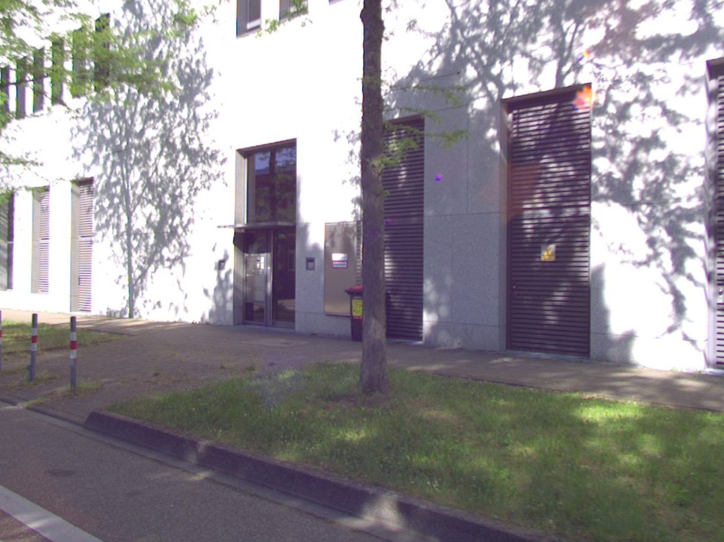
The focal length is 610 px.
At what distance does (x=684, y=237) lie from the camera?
8.77 metres

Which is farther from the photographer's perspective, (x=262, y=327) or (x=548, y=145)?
(x=262, y=327)

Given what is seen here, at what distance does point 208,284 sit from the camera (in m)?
15.2

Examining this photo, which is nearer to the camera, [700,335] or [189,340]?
[700,335]

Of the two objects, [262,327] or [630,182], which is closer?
[630,182]

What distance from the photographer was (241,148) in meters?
14.5

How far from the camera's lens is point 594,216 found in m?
9.79

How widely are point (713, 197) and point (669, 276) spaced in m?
1.21

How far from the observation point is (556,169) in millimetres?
10159

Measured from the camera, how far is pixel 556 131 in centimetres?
1019

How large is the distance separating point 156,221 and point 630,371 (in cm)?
1246

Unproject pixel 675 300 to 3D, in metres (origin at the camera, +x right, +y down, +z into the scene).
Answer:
(4.38, 0.40, 8.83)

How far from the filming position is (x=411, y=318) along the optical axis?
11.8 m

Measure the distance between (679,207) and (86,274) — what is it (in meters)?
17.4

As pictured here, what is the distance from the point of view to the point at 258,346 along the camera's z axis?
11811mm

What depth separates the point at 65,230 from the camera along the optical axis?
19805 millimetres

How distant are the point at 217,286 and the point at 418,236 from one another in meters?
5.76

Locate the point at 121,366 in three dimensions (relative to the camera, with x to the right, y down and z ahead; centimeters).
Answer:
(-402, 154, 989)

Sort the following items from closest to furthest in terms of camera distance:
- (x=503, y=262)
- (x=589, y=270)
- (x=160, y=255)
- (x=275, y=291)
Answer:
(x=589, y=270)
(x=503, y=262)
(x=275, y=291)
(x=160, y=255)

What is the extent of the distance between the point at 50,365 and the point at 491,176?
819cm

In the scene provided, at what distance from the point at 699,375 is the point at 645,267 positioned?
5.19 ft

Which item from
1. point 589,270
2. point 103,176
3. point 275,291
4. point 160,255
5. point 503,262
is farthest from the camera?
point 103,176

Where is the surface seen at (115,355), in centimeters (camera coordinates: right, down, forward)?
(-455, 153, 1091)
